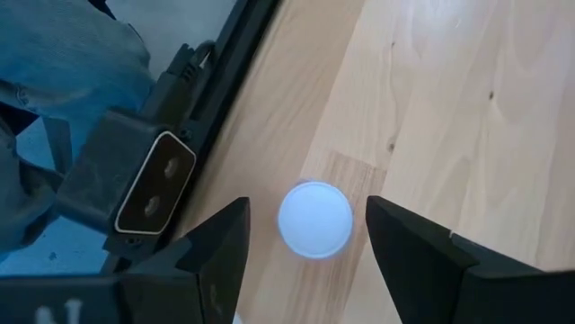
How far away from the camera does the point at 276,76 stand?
0.181 m

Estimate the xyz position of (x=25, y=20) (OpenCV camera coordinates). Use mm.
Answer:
(-324, -175, 361)

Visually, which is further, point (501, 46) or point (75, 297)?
point (501, 46)

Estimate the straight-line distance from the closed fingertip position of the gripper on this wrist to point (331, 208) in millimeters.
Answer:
11

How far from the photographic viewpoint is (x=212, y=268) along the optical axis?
6.4cm

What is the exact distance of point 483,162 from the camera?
17.3cm

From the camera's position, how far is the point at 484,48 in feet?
0.624

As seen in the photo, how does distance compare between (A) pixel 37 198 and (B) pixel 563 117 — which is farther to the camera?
(A) pixel 37 198

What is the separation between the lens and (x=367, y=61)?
18.5cm

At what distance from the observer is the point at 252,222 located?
0.161m

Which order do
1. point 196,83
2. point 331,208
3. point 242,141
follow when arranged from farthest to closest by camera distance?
point 242,141 → point 196,83 → point 331,208

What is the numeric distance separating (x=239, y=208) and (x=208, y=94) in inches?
4.07

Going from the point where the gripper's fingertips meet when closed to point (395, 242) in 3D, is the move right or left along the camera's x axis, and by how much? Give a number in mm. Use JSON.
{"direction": "right", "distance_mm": 23}

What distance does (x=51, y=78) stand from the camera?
404 mm

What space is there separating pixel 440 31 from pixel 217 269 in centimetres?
20.4

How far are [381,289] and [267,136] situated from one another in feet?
0.344

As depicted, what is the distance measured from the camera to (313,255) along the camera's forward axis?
0.097 meters

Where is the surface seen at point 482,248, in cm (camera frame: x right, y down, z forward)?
(4.6, 2.1, 6.8)

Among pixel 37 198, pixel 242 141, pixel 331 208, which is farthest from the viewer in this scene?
pixel 37 198

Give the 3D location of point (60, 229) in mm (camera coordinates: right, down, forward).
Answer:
(-717, 218, 922)

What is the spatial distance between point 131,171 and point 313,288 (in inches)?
4.18

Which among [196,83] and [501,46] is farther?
[501,46]

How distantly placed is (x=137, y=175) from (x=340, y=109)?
11.7 centimetres

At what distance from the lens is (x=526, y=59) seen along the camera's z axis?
0.190 metres

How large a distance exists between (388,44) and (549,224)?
142 mm

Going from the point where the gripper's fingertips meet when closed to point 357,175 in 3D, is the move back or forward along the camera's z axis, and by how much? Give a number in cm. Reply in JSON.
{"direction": "forward", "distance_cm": 5.9}

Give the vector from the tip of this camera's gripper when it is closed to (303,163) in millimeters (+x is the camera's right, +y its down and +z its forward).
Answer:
(-1, -17, 60)
